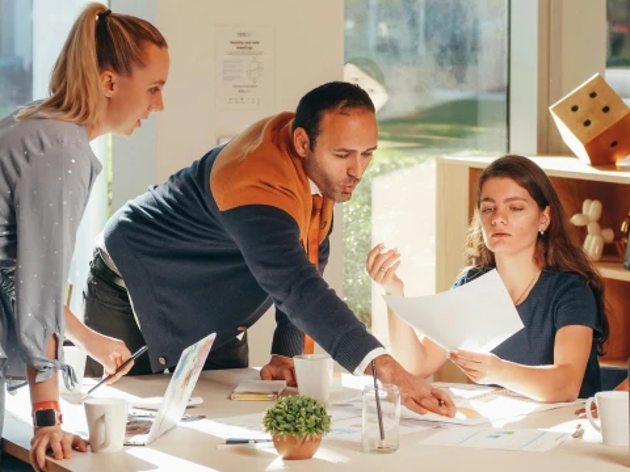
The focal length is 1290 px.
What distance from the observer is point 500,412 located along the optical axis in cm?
285

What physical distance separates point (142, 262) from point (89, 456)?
86cm

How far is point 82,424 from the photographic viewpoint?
9.11ft

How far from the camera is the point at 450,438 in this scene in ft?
8.47

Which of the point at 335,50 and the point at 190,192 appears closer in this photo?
the point at 190,192

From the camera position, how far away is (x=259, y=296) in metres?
3.21

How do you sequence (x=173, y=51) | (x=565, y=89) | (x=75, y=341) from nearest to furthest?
(x=75, y=341), (x=173, y=51), (x=565, y=89)

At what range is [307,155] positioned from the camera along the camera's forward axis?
304cm

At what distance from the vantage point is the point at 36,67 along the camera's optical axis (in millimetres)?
5056

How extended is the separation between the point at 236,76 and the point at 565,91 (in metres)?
1.69

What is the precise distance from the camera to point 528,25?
562 cm

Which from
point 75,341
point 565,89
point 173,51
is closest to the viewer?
point 75,341

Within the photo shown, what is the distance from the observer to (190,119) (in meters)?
4.64

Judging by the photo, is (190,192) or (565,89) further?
(565,89)

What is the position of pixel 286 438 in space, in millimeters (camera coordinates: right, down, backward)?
(-52, 377, -2412)

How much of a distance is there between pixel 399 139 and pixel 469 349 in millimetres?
2634

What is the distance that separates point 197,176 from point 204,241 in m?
0.16

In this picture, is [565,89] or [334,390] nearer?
[334,390]

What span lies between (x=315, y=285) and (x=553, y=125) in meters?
3.10

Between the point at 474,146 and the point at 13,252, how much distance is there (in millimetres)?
3453

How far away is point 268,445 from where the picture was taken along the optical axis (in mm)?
2552

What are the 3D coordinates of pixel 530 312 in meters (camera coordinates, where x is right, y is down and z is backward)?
(0.56, 0.20, -3.30)

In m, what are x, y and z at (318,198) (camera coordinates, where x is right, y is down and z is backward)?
(0.01, -0.09, -3.15)
